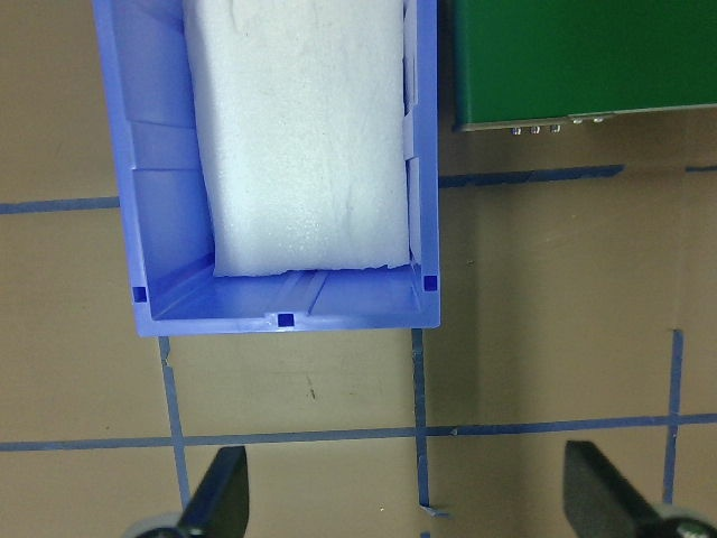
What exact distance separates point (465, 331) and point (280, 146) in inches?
9.10

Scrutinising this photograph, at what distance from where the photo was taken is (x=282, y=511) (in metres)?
0.523

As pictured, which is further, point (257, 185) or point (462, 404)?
point (462, 404)

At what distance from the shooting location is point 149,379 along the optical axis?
0.496 metres

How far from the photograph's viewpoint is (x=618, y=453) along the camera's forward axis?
49.9cm

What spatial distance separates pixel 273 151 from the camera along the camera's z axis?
413 millimetres

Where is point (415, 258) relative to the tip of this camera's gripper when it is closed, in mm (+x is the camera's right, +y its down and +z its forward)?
(26, -67, 211)

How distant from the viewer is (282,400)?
49.7 cm

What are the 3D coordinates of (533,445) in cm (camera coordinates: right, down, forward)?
(16.6, 16.8, 50.0)

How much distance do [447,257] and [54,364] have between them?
15.18 inches

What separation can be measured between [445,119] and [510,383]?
0.815 feet

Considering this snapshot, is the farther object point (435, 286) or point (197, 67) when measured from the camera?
point (197, 67)

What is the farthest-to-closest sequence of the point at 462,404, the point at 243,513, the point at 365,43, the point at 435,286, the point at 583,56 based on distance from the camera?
the point at 462,404
the point at 365,43
the point at 583,56
the point at 435,286
the point at 243,513

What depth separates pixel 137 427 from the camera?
507mm

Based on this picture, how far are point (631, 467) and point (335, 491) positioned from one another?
0.948 ft

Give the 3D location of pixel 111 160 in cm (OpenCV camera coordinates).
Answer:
(-21.8, -9.6, 45.3)

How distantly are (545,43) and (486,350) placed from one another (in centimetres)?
26.1

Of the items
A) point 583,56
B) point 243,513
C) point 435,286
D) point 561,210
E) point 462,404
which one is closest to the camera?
point 243,513

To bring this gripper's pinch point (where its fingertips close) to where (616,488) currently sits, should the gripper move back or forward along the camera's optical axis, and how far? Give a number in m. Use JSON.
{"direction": "back", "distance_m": 0.043}

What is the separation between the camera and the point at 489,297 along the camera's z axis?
0.470 meters

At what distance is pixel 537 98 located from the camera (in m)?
0.363

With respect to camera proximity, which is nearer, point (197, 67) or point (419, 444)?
point (197, 67)

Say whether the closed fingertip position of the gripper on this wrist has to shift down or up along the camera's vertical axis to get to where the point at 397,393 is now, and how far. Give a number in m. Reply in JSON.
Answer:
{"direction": "down", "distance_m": 0.059}

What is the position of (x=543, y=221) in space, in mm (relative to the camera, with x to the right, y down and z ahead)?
(159, -43, 454)

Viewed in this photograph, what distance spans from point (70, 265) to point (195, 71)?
216mm

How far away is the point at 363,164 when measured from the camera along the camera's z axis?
0.413 metres

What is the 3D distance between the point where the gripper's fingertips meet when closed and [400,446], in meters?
0.362
